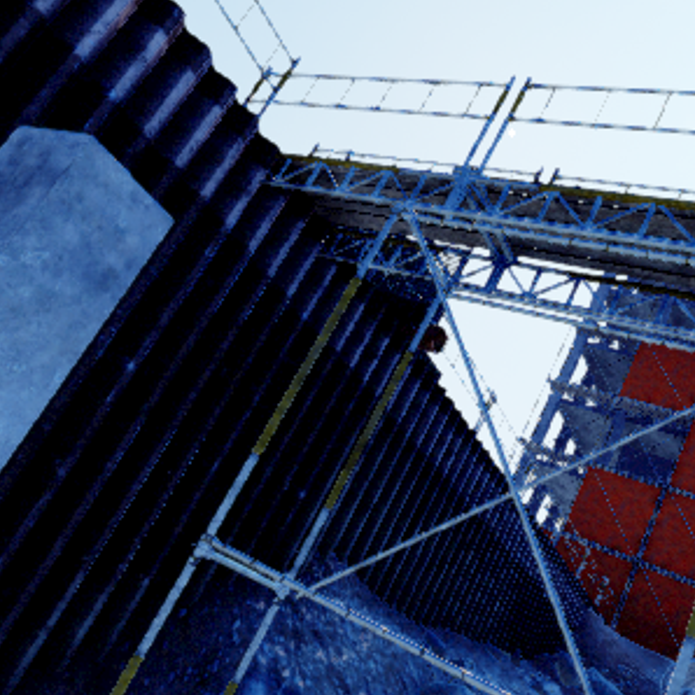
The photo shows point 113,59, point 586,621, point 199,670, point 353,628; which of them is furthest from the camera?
point 586,621

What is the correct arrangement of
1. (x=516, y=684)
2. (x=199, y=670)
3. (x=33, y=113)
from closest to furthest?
(x=33, y=113), (x=199, y=670), (x=516, y=684)

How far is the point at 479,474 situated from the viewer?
1640 centimetres

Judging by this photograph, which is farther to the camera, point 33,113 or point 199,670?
point 199,670

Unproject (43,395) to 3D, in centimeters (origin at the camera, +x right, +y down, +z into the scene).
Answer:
(-139, 22, 356)

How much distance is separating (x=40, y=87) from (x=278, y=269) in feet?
12.7

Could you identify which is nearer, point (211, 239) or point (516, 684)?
point (211, 239)

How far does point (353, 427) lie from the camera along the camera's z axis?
1220cm

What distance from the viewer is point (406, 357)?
8.73 m

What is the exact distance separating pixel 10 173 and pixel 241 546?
26.2 ft

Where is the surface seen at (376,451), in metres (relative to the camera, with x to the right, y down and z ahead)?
(0.56, 1.81, 12.94)

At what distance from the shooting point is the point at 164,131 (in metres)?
8.28

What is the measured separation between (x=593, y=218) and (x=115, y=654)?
7480 millimetres

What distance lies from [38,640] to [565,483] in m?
38.0

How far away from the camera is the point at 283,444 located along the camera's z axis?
35.5 feet

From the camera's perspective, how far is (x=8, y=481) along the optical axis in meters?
7.63

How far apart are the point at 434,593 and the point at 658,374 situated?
27279 mm

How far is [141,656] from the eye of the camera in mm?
6463

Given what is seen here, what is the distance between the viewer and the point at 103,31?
24.1 ft

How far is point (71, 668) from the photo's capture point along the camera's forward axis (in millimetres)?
8757

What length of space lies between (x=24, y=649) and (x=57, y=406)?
272 cm

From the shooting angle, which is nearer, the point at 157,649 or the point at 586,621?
the point at 157,649

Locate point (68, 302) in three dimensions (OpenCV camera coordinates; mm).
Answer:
(-1268, -207, 3553)
